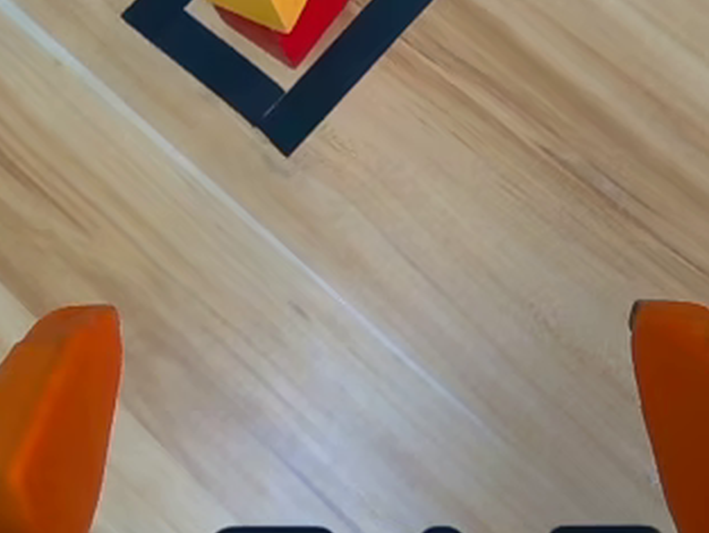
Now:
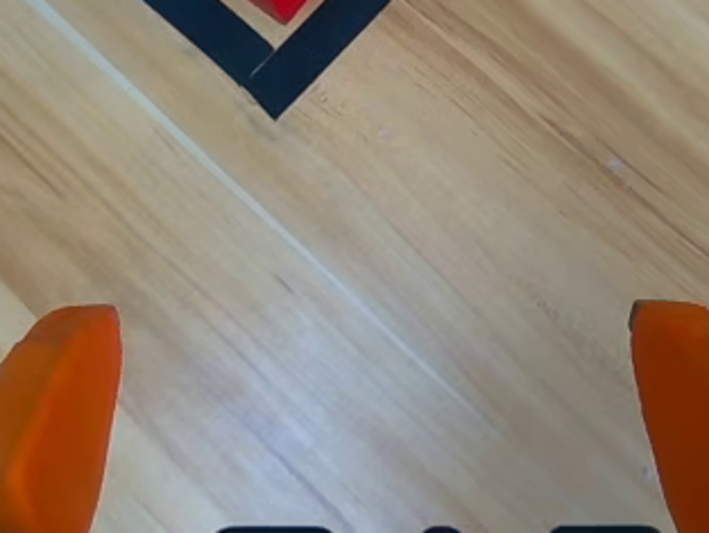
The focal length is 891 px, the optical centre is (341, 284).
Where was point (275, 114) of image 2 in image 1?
[287, 152]
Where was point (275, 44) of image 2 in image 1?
[285, 87]
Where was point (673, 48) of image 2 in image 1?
[660, 78]
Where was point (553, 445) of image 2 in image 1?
[560, 456]
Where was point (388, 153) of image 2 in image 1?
[394, 184]
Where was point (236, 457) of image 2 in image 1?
[258, 476]
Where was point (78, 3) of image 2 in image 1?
[101, 55]
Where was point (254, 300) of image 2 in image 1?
[272, 327]
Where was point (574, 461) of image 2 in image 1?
[580, 471]
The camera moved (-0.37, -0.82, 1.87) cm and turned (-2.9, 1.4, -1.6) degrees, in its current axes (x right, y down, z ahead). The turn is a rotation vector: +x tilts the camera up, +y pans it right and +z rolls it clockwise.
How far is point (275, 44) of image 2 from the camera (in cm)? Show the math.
Same point in image 1: (285, 87)
Lens distortion: small
Without the rotation = (285, 87) rotated by (2.9, -1.4, 1.6) degrees = (268, 37)
Shift in x = 268 - 275 = -7 px, too small to triangulate
Depth by eye: about 34.5 cm
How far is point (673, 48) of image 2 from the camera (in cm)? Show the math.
Same point in image 1: (660, 78)
Lens distortion: small
Without the rotation = (660, 78) rotated by (2.9, -1.4, 1.6) degrees = (646, 41)
Shift in x = 646 - 673 = -27 px
Pixels from centre = 646 - 341 = 305 px
Depth = (focal length * move right - pixels from centre * move ahead) / shift = (891 * (-0.37) - 305 * 1.87) / (-27) = (-329.67 - 570.35) / (-27) = -900.02 / (-27) = 33.3 cm
